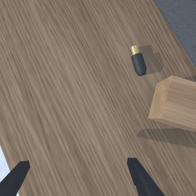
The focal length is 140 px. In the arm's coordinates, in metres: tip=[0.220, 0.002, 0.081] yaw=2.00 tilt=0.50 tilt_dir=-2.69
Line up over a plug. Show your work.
Plug: at (138, 61)
Going straight down, the gripper lands at: (82, 148)
Offset right in the picture ≈ 0.075 m
Offset up in the picture ≈ 0.110 m
Picture right, in the arm's axes = (cos(yaw), sin(yaw)) = (cos(2.00), sin(2.00)) = (-0.416, 0.909)
Picture up, in the arm's axes = (-sin(yaw), cos(yaw)) = (-0.909, -0.416)
Move = offset right × picture right + offset up × picture up = 0.075 × (-0.416, 0.909) + 0.110 × (-0.909, -0.416) = (-0.131, 0.022) m
Target = tip + move = (0.220, 0.002) + (-0.131, 0.022) = (0.089, 0.024) m
Distance to move = √((-0.131)² + 0.022²) = 0.133 m
Lined up before the move (within 0.02 m)? 0.133 ≥ 0.02, so no
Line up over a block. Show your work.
Block: at (186, 105)
Going straight down, the gripper lands at: (82, 148)
Offset right in the picture ≈ 0.116 m
Offset up in the picture ≈ 0.049 m
Picture right, in the arm's axes = (cos(yaw), sin(yaw)) = (cos(2.00), sin(2.00)) = (-0.416, 0.909)
Picture up, in the arm's axes = (-sin(yaw), cos(yaw)) = (-0.909, -0.416)
Move = offset right × picture right + offset up × picture up = 0.116 × (-0.416, 0.909) + 0.049 × (-0.909, -0.416) = (-0.093, 0.085) m
Target = tip + move = (0.220, 0.002) + (-0.093, 0.085) = (0.127, 0.087) m
Distance to move = √((-0.093)² + 0.085²) = 0.126 m
Lined up before the move (within 0.02 m)? 0.126 ≥ 0.02, so no
